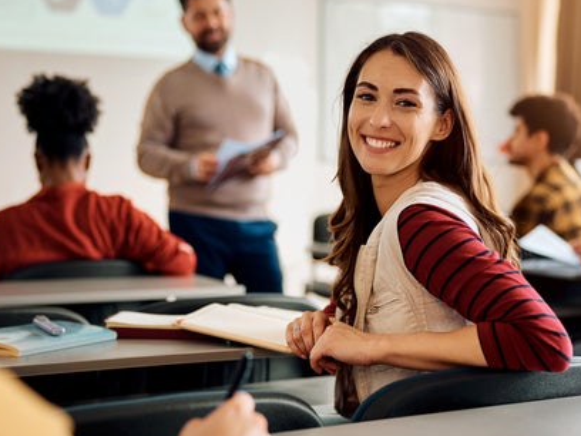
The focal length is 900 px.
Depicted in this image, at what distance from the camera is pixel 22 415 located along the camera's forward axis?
0.64 m

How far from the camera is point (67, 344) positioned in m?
1.87

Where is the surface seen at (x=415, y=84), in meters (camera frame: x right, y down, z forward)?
(0.24, -0.26, 1.76)

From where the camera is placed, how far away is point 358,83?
6.17 ft

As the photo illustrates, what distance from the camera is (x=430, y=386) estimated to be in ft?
4.40

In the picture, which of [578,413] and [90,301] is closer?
[578,413]

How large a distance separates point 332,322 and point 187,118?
7.45 ft

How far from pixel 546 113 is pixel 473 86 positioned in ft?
11.5

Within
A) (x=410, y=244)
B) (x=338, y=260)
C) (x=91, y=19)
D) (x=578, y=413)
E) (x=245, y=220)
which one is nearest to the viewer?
(x=578, y=413)

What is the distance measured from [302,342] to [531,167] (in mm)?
2441

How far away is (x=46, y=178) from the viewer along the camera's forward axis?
300 centimetres

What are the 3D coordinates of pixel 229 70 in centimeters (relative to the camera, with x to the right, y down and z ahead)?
(-26, -64, 392)

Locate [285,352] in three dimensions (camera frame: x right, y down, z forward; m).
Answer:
(-0.01, 0.28, 1.85)

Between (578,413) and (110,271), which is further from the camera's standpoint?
(110,271)

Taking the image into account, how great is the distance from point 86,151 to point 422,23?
15.4ft

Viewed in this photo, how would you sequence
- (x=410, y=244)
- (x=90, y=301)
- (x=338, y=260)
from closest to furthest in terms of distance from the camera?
(x=410, y=244) → (x=338, y=260) → (x=90, y=301)

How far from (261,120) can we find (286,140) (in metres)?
0.17

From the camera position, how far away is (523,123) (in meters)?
3.97

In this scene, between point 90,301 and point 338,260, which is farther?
point 90,301

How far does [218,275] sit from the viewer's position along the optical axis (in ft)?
12.3

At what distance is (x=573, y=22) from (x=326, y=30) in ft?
7.00

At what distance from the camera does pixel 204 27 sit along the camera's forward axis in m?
3.83

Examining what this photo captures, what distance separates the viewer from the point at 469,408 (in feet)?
4.48
